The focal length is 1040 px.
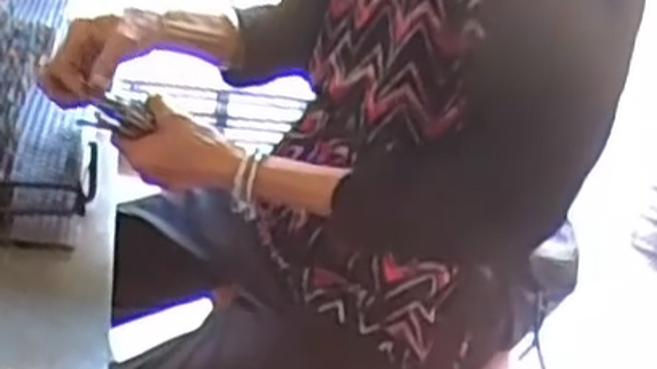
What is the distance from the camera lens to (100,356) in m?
0.770

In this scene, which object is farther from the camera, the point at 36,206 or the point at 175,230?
the point at 175,230

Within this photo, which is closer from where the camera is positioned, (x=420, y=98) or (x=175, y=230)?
(x=420, y=98)

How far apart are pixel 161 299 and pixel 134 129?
0.323m

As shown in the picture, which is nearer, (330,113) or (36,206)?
(36,206)

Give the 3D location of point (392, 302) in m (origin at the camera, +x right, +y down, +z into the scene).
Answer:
(0.057, 0.105, 0.938)

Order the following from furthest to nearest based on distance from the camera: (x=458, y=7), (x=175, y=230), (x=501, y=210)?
(x=175, y=230) → (x=501, y=210) → (x=458, y=7)

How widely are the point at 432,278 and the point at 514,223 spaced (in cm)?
11.4

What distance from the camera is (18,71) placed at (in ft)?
3.607

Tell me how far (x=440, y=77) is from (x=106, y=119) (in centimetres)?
30.1

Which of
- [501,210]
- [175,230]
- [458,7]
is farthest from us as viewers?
[175,230]

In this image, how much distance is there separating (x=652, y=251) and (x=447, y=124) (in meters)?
2.014

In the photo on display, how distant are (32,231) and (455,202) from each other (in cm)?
39.1

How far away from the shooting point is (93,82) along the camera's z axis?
0.973m

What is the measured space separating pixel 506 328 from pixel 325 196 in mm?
252

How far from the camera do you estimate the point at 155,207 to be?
3.822ft

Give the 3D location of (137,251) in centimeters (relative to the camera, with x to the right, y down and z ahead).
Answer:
(-21.9, 7.7, 117.3)

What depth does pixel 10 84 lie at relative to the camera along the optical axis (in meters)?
1.063

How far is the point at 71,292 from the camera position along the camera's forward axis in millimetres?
863

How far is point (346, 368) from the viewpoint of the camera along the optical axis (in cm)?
91.8

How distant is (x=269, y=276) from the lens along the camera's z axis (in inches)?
43.22

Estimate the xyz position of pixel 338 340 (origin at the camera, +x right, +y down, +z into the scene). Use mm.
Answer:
(8, 137, 914)

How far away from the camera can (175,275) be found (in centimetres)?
116.2
